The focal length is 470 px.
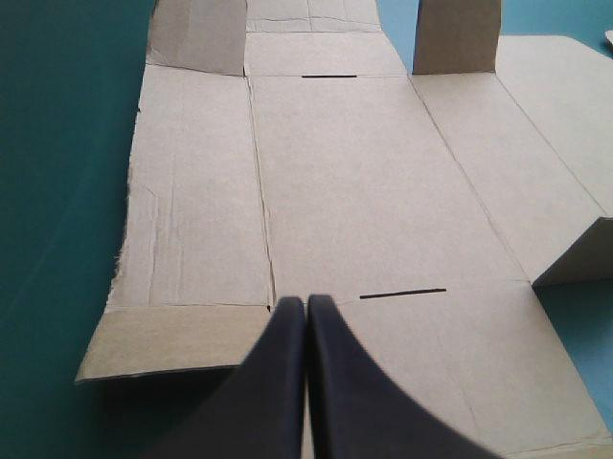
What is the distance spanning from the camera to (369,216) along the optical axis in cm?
36.7

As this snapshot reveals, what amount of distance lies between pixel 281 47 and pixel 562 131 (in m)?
0.305

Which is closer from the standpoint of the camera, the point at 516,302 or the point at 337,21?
the point at 516,302

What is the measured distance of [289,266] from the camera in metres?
0.324

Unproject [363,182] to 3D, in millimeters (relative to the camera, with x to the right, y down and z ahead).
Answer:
(51, -20, 392)

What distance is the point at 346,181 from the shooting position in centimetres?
39.1

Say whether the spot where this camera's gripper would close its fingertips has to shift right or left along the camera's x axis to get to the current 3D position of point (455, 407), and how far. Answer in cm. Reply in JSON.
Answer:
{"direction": "right", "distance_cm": 8.5}

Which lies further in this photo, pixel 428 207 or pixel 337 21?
pixel 337 21

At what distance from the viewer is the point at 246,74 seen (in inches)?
18.89

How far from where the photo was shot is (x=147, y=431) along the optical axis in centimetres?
24.4

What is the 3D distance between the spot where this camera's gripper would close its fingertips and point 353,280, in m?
0.206

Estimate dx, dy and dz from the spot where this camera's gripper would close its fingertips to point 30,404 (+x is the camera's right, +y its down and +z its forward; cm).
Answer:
(-14.2, 7.2, 12.7)

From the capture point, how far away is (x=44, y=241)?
1.035 feet

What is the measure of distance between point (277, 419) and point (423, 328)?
254mm

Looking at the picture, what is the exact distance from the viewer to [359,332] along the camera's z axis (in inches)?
11.65

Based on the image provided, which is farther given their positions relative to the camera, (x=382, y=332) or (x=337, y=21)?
(x=337, y=21)

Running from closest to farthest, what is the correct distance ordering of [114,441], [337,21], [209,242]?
[114,441] < [209,242] < [337,21]

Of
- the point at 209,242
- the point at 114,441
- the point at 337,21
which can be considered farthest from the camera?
the point at 337,21

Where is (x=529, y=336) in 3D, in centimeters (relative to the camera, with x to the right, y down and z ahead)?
(14.7, 8.5, 31.0)

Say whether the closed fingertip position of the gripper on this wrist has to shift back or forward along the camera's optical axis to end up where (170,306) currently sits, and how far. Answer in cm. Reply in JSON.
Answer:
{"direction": "forward", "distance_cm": 17.3}

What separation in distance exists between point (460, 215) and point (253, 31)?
318 millimetres

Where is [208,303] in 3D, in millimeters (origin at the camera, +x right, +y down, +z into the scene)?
(-59, 62, 297)

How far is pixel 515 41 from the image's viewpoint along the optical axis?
1.998 ft

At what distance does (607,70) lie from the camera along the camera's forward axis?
585mm

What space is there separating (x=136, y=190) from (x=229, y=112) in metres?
0.123

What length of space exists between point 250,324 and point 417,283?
0.393 ft

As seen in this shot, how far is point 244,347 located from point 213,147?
0.189 metres
